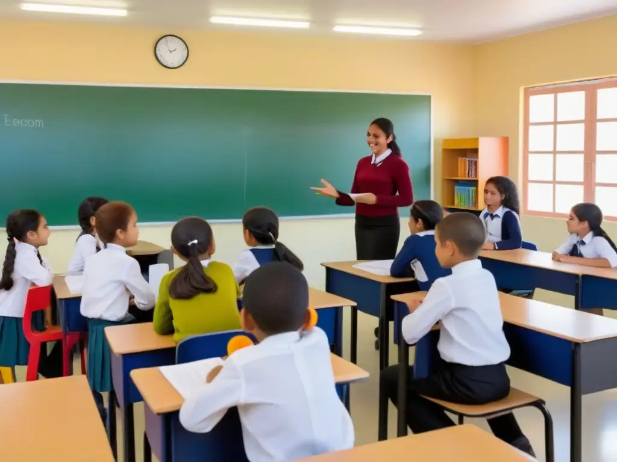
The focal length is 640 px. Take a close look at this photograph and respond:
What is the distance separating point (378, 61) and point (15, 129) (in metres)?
3.65

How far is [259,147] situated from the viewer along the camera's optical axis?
633 cm

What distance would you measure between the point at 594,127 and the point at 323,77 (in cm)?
267

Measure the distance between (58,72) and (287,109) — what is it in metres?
2.15

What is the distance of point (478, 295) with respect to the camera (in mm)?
2373

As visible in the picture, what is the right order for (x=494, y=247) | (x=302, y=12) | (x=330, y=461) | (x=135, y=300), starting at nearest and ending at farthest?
1. (x=330, y=461)
2. (x=135, y=300)
3. (x=494, y=247)
4. (x=302, y=12)

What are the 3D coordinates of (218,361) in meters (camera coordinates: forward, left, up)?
(1.95, 0.28, -0.40)

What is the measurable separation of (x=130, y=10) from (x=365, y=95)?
2.57 metres

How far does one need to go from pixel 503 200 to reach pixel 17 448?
3.85m

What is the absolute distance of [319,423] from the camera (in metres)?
1.53

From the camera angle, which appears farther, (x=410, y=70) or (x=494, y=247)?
(x=410, y=70)

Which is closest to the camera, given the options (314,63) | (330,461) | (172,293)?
(330,461)

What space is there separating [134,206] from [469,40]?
3966 millimetres

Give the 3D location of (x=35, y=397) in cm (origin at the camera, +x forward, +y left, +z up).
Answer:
(175, 75, -46)

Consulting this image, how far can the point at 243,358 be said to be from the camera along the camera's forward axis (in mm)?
1483

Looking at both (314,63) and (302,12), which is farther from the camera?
(314,63)

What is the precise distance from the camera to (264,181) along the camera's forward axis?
638 cm

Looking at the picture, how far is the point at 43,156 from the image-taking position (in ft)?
18.4

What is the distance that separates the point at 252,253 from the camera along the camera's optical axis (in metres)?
3.15

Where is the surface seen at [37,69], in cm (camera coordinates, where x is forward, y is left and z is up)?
(557, 237, 142)

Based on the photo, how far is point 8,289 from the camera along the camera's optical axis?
11.2ft

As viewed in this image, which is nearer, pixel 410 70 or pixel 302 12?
pixel 302 12

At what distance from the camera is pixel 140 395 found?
7.24ft
